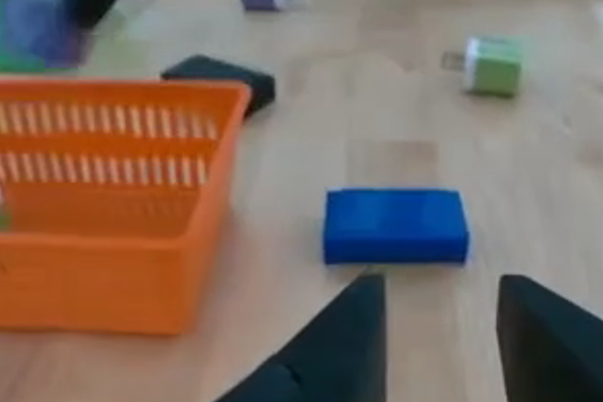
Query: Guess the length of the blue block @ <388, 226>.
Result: 61 millimeters
